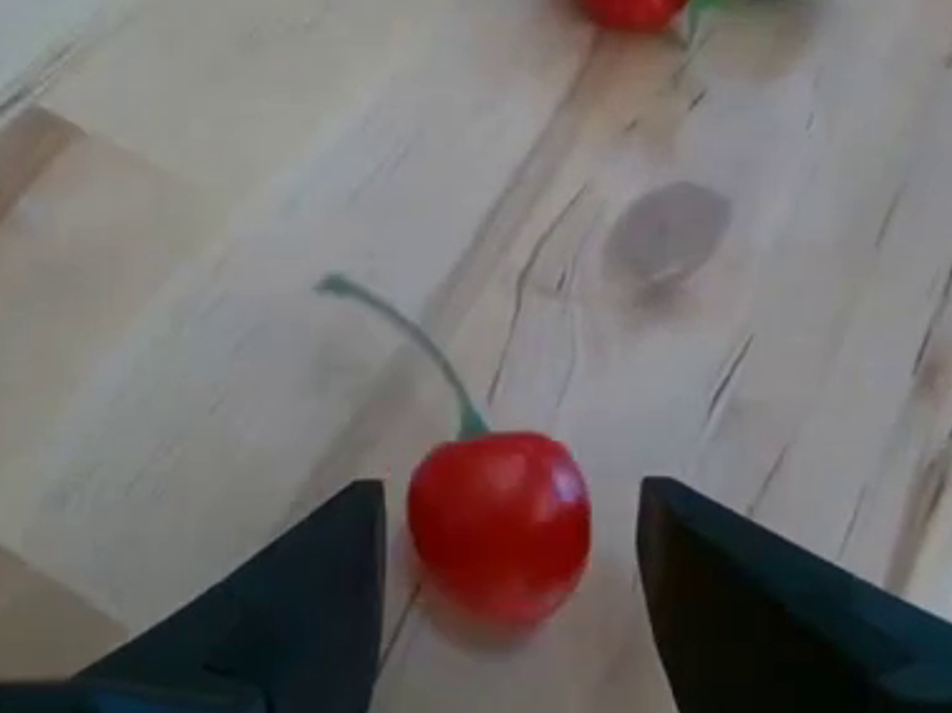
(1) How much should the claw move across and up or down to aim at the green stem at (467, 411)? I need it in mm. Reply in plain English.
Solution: Approximately 7 mm left and 7 mm up.
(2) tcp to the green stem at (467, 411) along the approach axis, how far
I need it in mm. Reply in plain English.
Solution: The green stem at (467, 411): 18 mm.
